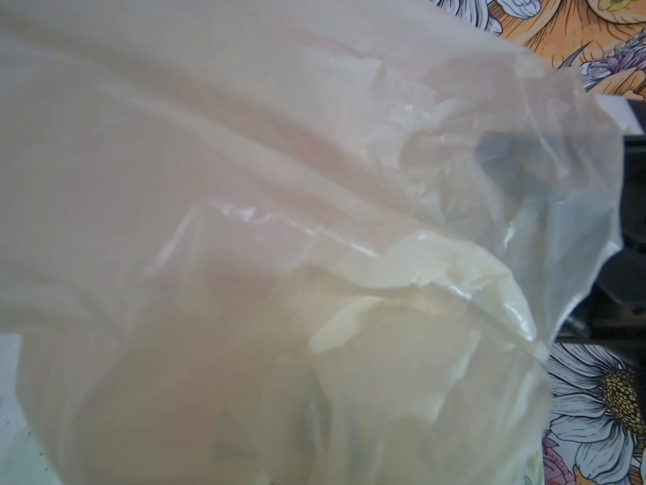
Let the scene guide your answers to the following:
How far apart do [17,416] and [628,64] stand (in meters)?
0.891

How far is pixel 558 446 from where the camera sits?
60.0 centimetres

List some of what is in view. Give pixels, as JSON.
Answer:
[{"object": "translucent pale-yellow plastic bag", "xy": [242, 210]}]

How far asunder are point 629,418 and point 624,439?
3.8 cm

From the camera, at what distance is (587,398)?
0.577 meters

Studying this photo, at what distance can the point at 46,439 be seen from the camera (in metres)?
0.165

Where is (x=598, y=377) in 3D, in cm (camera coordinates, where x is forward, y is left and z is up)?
(57.0, -57.6, -26.2)

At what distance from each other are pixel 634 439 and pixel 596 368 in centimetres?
11.4

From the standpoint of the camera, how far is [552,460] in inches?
23.81

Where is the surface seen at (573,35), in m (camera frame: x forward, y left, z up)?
(0.440, -0.420, 0.323)

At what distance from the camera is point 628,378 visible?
0.538 meters

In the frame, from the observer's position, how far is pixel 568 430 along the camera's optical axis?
591 millimetres

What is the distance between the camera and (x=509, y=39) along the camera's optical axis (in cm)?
45.9

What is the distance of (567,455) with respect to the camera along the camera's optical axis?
0.587 metres
